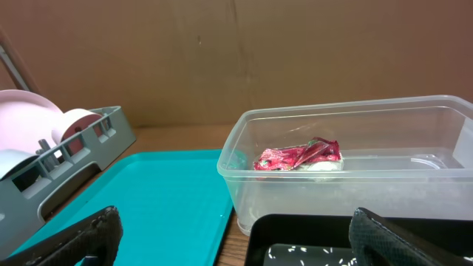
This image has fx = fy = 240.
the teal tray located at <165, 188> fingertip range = 37 centimetres
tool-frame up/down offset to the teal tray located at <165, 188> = down by 21 centimetres
